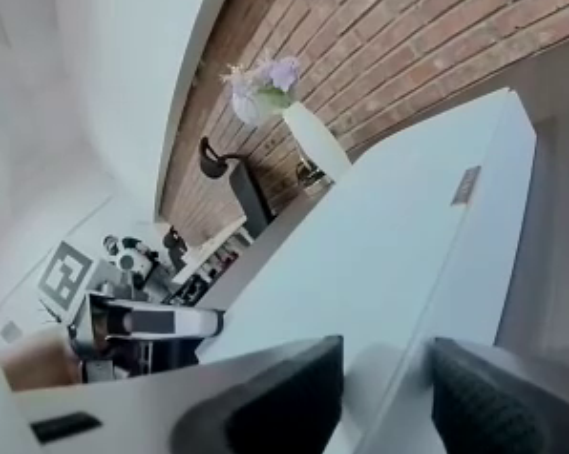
Operator: Find the depth of the spot at (216, 184). (Unit: m)
Robot: 2.036 metres
Operator: Please report the distance between the lens and the spot at (270, 229). (Unit: m)
Robot: 0.883 metres
Operator: Say the depth of the spot at (197, 138). (Unit: m)
Robot: 1.773 metres
Operator: Please identify which of the spot at (529, 214) and the spot at (199, 27) is nearest the camera.
Robot: The spot at (529, 214)
Operator: Pick the farther one: the spot at (348, 292) or the spot at (186, 29).
Robot: The spot at (186, 29)
Operator: Please estimate how far the spot at (186, 29) lies from the spot at (197, 138). (Unit: m)
Robot: 0.870 metres
